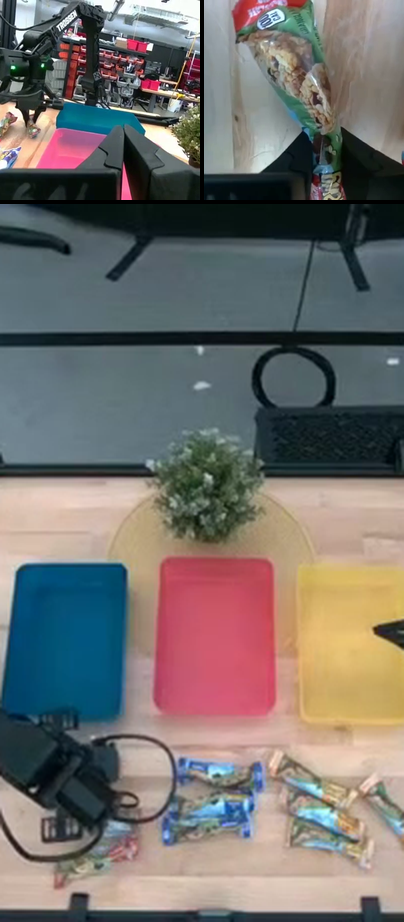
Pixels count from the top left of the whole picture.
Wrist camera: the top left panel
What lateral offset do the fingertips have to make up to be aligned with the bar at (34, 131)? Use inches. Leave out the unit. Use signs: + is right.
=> -8.1
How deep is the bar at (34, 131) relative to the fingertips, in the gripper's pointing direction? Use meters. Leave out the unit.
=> 0.337
